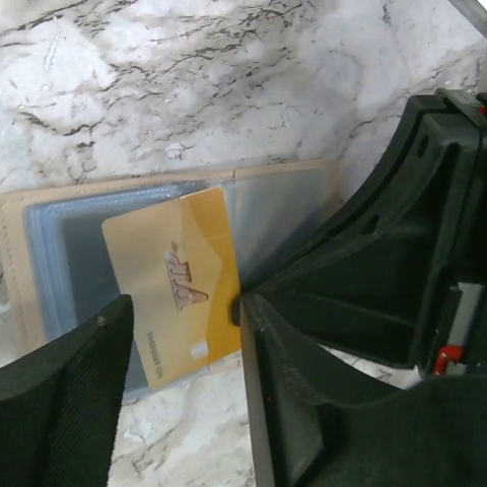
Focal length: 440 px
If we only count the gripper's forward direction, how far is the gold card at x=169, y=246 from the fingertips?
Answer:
~0.044 m.
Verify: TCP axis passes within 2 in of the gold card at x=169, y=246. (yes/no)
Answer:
Yes.
